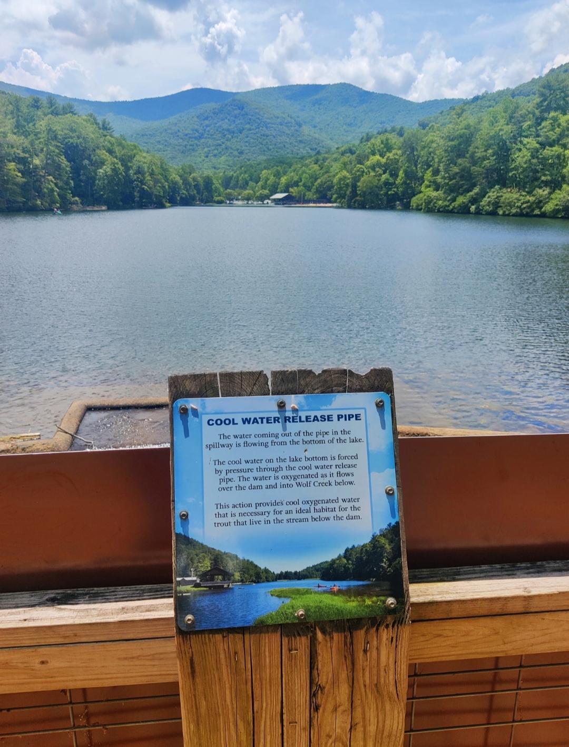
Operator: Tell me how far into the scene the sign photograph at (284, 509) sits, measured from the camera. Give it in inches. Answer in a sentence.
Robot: The distance from the camera to the sign photograph at (284, 509) is 49.5 inches.
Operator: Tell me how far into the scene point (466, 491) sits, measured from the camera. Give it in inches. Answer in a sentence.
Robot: The distance from the camera to point (466, 491) is 57.4 inches.
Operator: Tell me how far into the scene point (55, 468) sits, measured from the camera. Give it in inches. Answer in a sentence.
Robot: The distance from the camera to point (55, 468) is 54.2 inches.
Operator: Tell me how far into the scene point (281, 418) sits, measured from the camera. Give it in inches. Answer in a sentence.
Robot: The distance from the camera to point (281, 418) is 50.3 inches.
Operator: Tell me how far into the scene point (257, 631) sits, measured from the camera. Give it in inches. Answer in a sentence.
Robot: The distance from the camera to point (257, 631) is 49.4 inches.
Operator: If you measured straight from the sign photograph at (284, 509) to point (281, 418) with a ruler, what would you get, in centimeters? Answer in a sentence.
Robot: The vector from the sign photograph at (284, 509) to point (281, 418) has a length of 11.2 centimeters.
